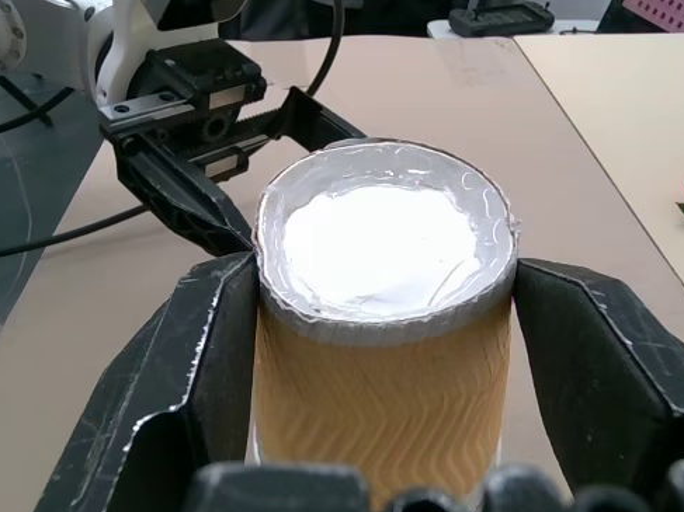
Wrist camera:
Compute the depth of pixel x=676, y=285 in camera coordinates. Tell me briefly.

13.4 inches from the camera.

How far does the camera sit from pixel x=249, y=331? Tell me briefly.

I'd say 3.8 inches.

How far apart, point to point, are pixel x=115, y=403 and pixel x=611, y=167? Tell me briefly.

They're about 17.8 inches apart.

Who's closer to the camera, pixel x=115, y=403 or pixel x=156, y=91? Tell me briefly.

Pixel x=115, y=403 is in front.

How much distance separates the camera from pixel x=138, y=379? Tell me briefly.

About 2.5 inches from the camera.

Tell me how far into the scene pixel x=611, y=167 sits, measured from the camera. Tell me briefly.

Roughly 17.1 inches.

